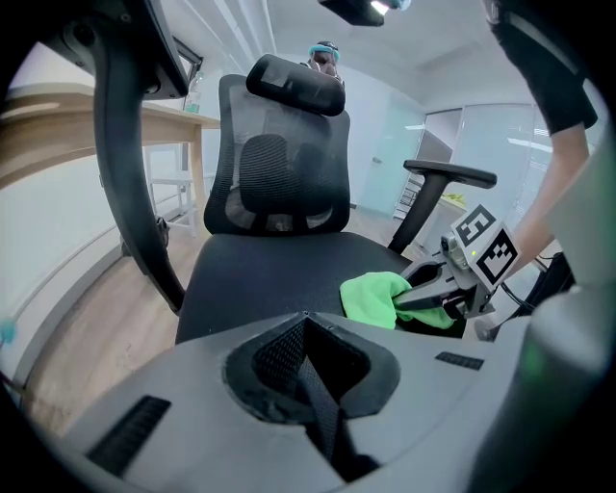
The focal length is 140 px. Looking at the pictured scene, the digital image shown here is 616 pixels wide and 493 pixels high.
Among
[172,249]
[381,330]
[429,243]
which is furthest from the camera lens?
[429,243]

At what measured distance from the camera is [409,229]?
37.3cm

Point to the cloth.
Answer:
[372, 294]

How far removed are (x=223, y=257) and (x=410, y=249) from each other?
6.659 ft

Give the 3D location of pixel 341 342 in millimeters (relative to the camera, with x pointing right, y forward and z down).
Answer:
(20, 69, 50)

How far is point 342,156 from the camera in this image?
48.5cm

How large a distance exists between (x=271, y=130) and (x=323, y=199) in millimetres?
278

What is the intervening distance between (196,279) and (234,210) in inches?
8.37

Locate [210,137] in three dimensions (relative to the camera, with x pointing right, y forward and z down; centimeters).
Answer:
(-101.4, 118.5, -120.6)

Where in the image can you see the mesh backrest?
[278,165]

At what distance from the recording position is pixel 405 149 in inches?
70.09

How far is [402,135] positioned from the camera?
1.67m

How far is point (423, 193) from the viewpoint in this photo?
1.065 ft

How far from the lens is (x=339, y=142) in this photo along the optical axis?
0.47 m

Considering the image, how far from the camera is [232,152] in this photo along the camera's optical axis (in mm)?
326

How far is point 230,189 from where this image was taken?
0.34 metres

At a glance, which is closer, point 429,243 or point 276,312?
point 276,312

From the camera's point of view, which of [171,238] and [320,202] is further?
[171,238]

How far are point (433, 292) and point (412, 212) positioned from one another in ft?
0.97
